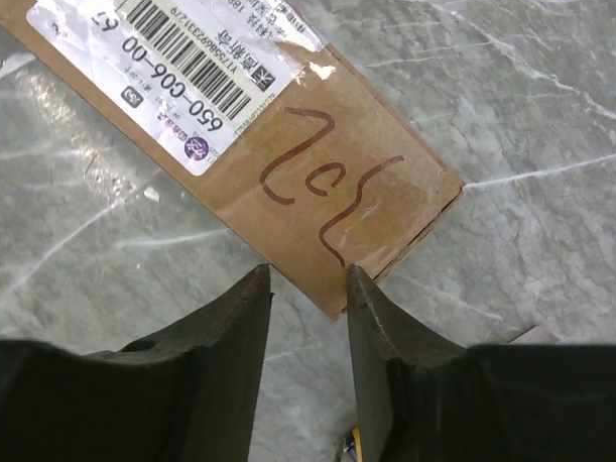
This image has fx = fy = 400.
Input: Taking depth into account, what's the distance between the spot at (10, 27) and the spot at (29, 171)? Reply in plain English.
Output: The actual distance between the spot at (10, 27) and the spot at (29, 171) is close to 8.8 centimeters.
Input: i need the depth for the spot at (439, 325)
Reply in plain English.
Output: The z-distance from the camera to the spot at (439, 325) is 23.4 centimeters.
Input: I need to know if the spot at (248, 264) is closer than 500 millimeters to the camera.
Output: Yes.
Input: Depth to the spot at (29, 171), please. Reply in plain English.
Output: The depth of the spot at (29, 171) is 19.8 centimeters.
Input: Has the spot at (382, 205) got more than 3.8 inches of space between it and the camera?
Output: Yes.
